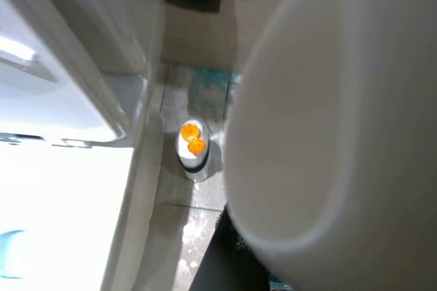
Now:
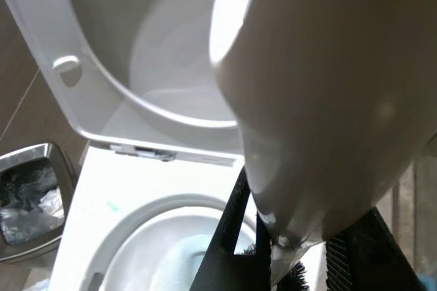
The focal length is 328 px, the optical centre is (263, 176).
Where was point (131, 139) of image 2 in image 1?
out of view
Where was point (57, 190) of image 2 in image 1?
out of view
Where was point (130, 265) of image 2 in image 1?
out of view
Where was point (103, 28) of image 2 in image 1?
out of view
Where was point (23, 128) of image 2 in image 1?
out of view
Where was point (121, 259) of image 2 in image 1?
out of view
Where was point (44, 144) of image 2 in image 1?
out of view
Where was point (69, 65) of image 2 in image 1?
out of view
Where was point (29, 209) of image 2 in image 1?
out of view
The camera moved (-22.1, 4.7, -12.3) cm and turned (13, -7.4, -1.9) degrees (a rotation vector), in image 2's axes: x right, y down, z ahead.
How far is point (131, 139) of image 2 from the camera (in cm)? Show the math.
Match in image 1: out of view, so can't triangulate
Depth ≈ 50.0 cm
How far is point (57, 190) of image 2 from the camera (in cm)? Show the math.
Match in image 1: out of view, so can't triangulate
Depth ≈ 79.3 cm
